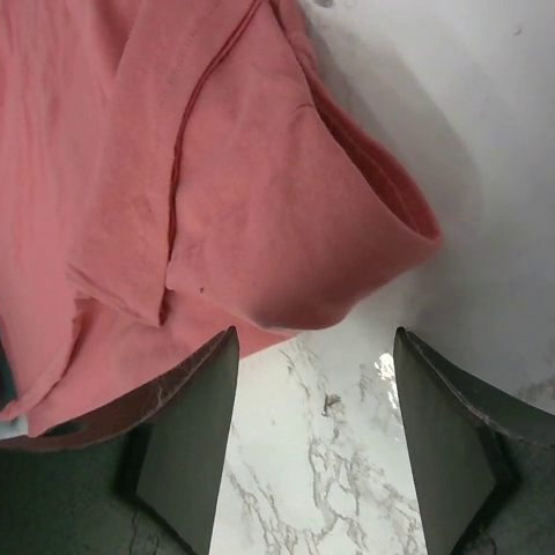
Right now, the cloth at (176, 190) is 94 mm from the gripper tips.
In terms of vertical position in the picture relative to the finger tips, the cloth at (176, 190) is further up.
